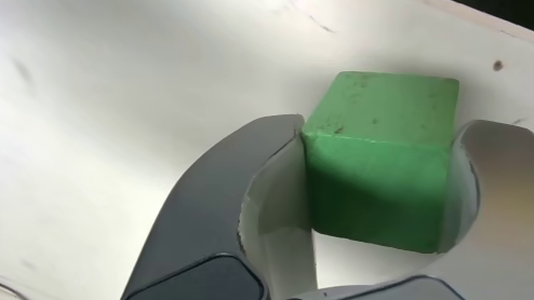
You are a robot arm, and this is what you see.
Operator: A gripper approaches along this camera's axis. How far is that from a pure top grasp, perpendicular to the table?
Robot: 40°.
